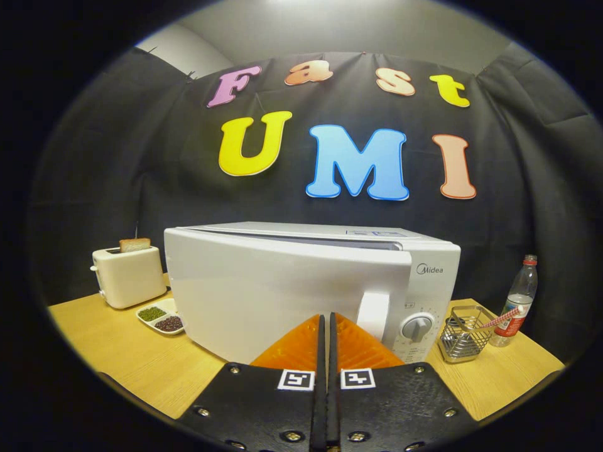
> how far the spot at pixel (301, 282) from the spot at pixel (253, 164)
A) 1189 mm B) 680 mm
B) 680 mm
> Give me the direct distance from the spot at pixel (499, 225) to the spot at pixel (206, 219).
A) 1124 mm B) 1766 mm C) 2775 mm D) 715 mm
A) 1124 mm
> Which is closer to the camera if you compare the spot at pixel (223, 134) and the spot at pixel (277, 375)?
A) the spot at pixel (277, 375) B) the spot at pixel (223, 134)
A) the spot at pixel (277, 375)
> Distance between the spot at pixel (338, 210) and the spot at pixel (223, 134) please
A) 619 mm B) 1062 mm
A) 619 mm
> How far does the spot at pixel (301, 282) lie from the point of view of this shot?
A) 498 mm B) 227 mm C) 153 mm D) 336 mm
C) 153 mm
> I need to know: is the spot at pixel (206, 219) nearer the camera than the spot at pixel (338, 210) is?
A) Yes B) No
B) No
